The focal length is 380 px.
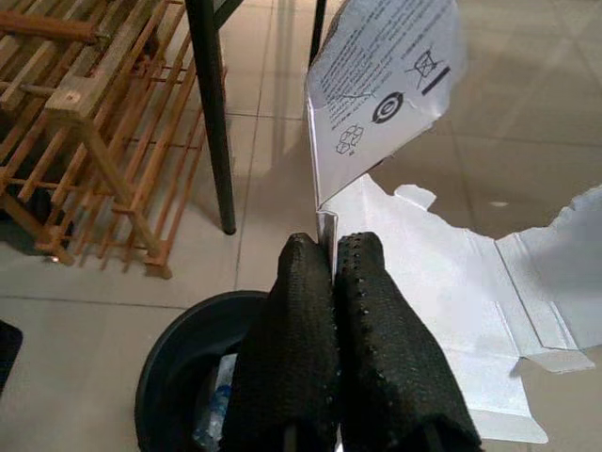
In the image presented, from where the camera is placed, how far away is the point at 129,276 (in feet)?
2.282

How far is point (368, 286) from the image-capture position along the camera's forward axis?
0.228 ft

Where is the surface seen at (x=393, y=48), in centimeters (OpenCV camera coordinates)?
(2.2, -4.0, 8.9)

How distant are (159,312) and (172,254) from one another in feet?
0.360

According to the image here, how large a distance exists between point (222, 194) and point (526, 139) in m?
0.758

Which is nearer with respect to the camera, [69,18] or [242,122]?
[69,18]

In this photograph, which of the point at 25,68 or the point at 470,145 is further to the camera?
the point at 470,145

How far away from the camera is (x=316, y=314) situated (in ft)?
0.204

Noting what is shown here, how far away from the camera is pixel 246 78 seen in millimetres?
974

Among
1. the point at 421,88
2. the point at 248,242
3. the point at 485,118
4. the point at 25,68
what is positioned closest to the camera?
the point at 421,88

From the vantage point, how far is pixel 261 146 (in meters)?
0.863

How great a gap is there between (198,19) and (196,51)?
0.041 meters

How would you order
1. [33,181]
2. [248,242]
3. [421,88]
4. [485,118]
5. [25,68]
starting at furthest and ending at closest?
1. [485,118]
2. [248,242]
3. [33,181]
4. [25,68]
5. [421,88]

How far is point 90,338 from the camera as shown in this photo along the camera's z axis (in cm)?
63.9

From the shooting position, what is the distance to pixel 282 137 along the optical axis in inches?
34.64

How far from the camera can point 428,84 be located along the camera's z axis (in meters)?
0.078

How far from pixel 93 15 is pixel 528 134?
0.955 meters

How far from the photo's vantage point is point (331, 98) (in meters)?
0.107

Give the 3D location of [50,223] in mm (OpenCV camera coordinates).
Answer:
(-417, 6, 633)

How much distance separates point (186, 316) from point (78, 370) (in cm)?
30.7

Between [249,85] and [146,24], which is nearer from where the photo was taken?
[146,24]

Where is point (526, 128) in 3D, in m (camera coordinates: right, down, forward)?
(0.574, -0.231, 0.955)

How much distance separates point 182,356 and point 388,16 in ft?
1.608
